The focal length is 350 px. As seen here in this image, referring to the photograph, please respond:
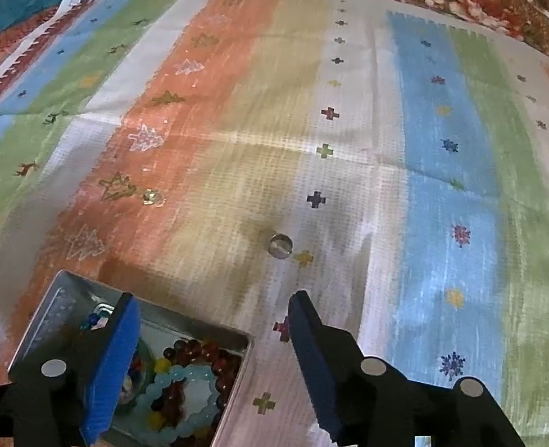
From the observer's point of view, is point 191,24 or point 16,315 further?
point 191,24

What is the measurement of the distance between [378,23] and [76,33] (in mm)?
543

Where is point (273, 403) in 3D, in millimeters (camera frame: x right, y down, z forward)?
(3, 124, 217)

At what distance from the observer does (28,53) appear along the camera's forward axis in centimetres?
48.2

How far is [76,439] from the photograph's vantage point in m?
0.06

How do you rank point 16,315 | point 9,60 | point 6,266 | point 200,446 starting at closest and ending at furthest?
point 200,446 < point 16,315 < point 6,266 < point 9,60

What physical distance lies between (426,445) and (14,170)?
0.50 m

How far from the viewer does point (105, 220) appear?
0.961 feet

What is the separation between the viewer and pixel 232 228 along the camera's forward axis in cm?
29.2

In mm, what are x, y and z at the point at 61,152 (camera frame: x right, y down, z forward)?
(-242, -83, 336)

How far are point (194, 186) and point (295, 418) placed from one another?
0.716 feet

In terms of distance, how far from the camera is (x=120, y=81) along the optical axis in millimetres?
399

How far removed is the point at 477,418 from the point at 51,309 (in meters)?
0.24

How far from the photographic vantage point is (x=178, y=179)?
32.0cm

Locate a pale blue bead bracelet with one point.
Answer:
[189,404]

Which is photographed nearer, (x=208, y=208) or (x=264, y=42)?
(x=208, y=208)

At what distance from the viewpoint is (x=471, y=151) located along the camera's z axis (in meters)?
0.34

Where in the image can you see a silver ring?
(279, 244)

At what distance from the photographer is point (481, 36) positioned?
1.633ft
